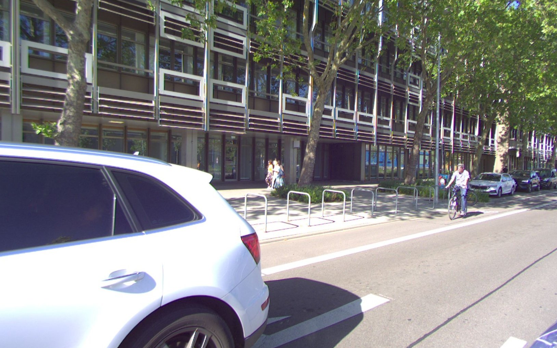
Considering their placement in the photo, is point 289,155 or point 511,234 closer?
point 511,234

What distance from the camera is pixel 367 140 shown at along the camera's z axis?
27.7 meters

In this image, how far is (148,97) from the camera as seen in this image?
1480 cm

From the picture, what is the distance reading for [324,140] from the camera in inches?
1124

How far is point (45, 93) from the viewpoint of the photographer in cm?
1315

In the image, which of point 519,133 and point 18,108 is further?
point 519,133

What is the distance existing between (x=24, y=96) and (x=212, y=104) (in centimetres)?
763

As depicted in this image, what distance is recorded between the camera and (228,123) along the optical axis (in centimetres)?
1762

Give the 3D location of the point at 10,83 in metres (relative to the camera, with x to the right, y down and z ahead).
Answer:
(-9.80, -3.20, 12.28)

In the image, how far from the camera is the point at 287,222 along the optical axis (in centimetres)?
933

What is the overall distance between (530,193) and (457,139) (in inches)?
589

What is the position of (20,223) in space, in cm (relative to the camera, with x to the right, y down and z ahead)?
(-190, 35, 248)

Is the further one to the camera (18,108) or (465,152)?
(465,152)

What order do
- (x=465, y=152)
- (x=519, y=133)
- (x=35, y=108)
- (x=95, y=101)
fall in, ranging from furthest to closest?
(x=519, y=133)
(x=465, y=152)
(x=95, y=101)
(x=35, y=108)

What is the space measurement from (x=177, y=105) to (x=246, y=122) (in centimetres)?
366

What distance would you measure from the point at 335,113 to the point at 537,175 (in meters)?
16.2

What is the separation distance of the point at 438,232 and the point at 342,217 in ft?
9.31

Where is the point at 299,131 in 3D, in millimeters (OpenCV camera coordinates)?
(1306, -2562, 21092)

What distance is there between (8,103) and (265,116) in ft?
40.4

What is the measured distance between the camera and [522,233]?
8.27m

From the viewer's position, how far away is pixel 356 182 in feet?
89.8

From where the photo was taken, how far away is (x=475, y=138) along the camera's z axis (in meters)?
40.7

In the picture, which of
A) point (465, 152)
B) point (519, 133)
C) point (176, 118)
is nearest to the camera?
point (176, 118)
